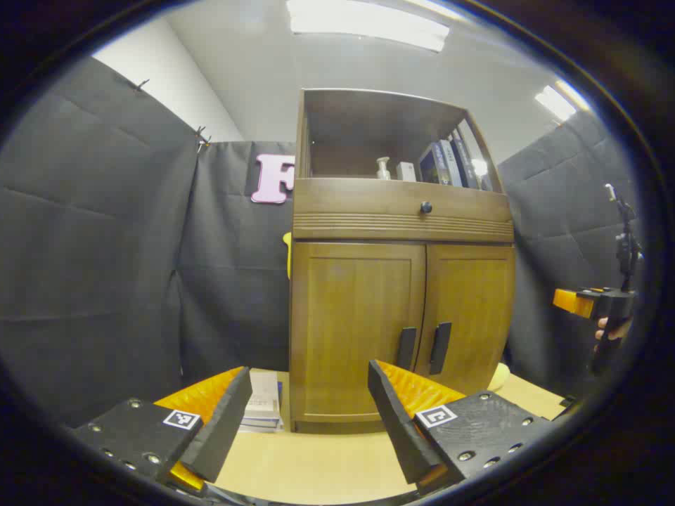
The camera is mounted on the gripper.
- Depth comparison between the small bottle at (382, 168) and the round knob at (425, 208): which is farther?
- the small bottle
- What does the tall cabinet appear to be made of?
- Brown wood
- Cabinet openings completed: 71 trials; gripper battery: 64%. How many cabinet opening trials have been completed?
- 71 trials
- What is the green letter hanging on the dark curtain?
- The letter F, but it is pink.
- Tell me the distance from the camera to the shoe cabinet at (399, 260). Spell it out.
- forty-eight centimetres
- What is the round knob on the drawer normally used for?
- It is normally used for pulling the drawer open.
